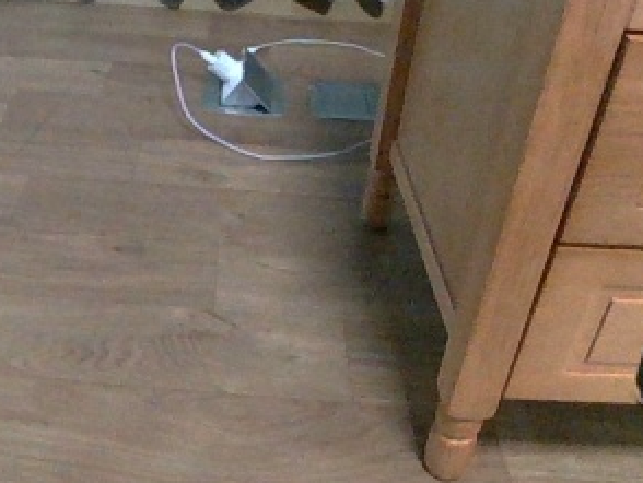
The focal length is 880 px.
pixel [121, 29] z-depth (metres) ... 1.454
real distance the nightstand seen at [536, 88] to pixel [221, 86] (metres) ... 0.839
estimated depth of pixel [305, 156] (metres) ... 1.188
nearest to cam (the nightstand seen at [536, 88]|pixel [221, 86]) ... nightstand seen at [536, 88]
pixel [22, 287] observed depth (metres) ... 0.910
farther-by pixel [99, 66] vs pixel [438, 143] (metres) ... 0.534
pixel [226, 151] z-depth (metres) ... 1.176
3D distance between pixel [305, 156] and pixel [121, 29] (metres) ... 0.485
